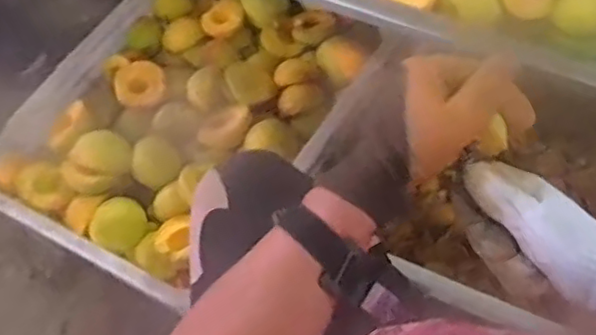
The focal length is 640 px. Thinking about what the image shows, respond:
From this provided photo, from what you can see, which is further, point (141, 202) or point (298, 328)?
point (141, 202)

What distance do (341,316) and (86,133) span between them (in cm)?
52.0

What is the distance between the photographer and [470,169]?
443 mm

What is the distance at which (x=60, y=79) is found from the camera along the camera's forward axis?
2.997ft

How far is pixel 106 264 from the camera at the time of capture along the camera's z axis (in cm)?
73.7

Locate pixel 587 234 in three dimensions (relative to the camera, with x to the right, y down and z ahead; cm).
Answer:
(20.1, 4.7, 41.6)

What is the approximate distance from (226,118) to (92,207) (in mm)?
189

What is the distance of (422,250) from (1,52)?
2.730 ft

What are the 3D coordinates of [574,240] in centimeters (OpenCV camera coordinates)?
(18.9, 5.1, 41.1)

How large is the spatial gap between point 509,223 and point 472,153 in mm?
61

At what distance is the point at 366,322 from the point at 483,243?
0.103m

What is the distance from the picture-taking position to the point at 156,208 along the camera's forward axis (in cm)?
82.1

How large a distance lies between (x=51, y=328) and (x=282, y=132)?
1.606ft

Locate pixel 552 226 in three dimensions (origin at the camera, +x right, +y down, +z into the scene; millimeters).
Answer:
(175, 41, 416)

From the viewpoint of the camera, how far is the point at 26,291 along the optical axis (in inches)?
42.05

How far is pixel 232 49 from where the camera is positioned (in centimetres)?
93.2

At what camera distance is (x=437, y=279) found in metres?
0.658

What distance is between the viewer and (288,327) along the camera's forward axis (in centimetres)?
40.7

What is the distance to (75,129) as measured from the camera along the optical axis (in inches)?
33.68
